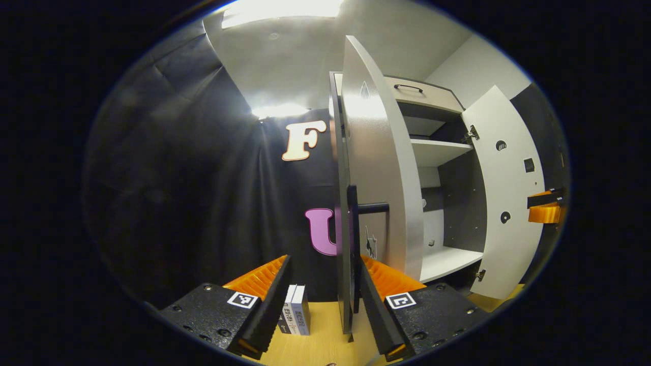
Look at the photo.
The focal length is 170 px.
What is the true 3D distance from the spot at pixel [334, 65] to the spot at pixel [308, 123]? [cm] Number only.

116.8

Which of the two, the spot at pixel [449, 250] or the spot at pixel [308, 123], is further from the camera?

spot at pixel [308, 123]

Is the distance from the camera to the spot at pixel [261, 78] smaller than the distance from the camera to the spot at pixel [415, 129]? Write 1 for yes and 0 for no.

0

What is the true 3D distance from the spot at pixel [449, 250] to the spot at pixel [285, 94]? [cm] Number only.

218.3

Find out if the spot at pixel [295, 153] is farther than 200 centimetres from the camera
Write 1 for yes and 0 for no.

0

